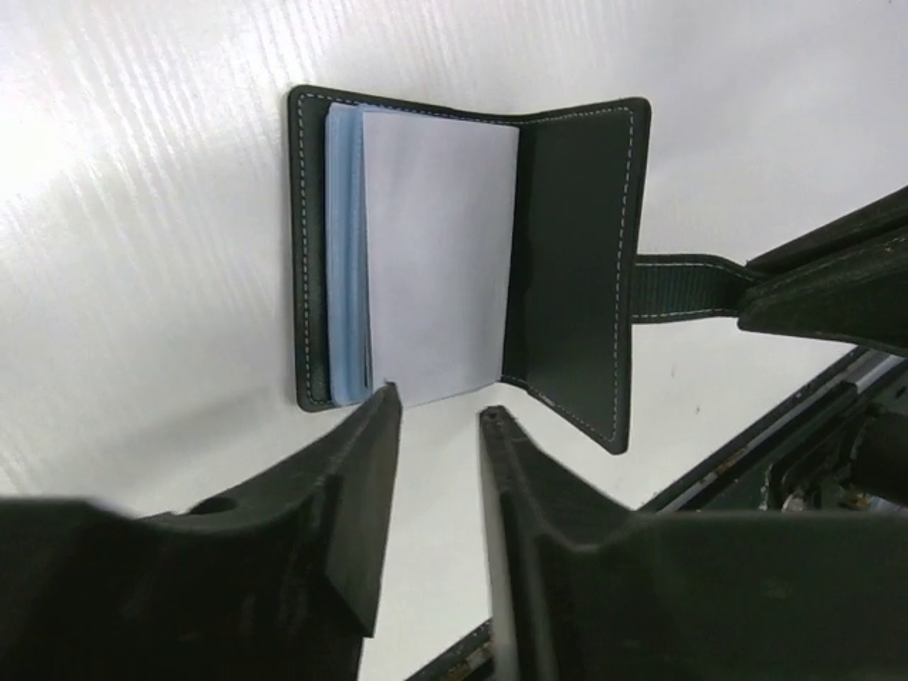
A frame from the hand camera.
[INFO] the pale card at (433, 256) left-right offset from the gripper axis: 2 millimetres to the left
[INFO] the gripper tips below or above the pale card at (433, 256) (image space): below
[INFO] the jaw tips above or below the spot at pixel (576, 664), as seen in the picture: above
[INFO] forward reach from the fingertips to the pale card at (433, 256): 68 millimetres
